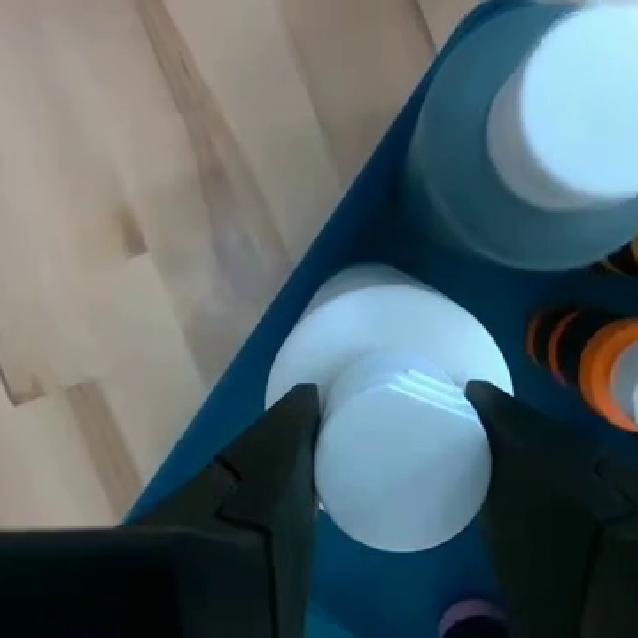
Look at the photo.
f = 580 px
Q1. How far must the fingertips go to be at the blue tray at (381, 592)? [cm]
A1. Approximately 19.4cm

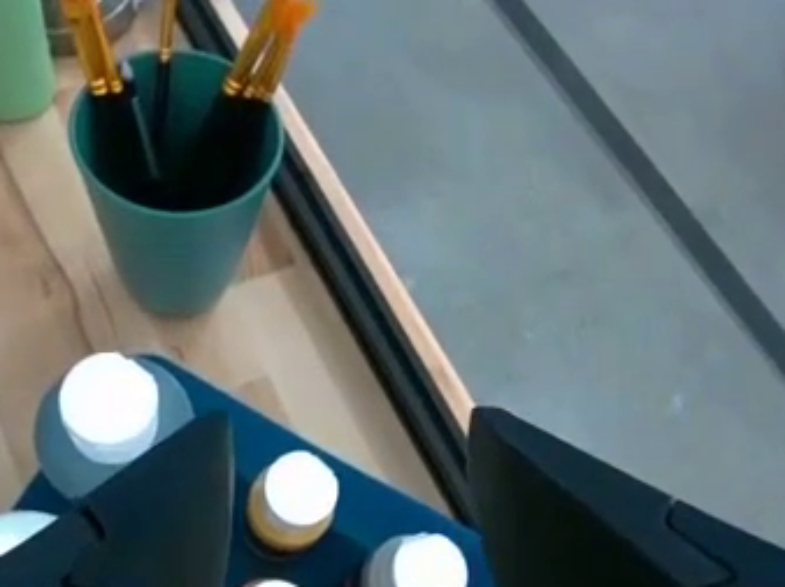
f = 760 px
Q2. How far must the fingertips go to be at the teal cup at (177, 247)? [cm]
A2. Approximately 21.8cm

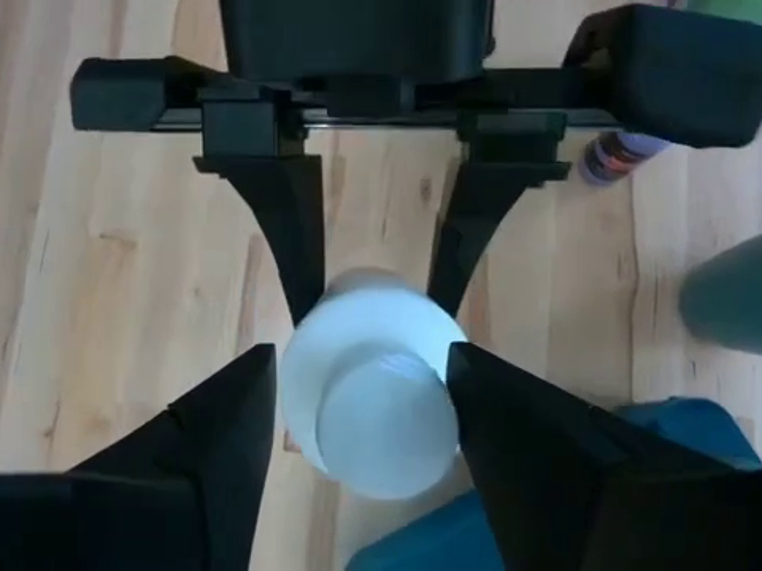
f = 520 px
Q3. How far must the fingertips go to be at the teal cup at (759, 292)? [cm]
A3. Approximately 25.5cm

